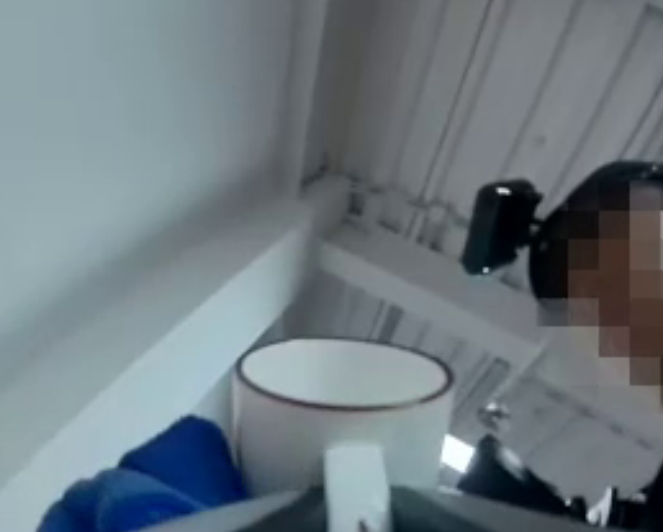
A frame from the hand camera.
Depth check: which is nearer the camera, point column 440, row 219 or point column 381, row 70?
Point column 381, row 70.
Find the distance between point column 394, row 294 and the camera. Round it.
2.0 m.
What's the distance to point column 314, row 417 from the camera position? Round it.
0.1 m.
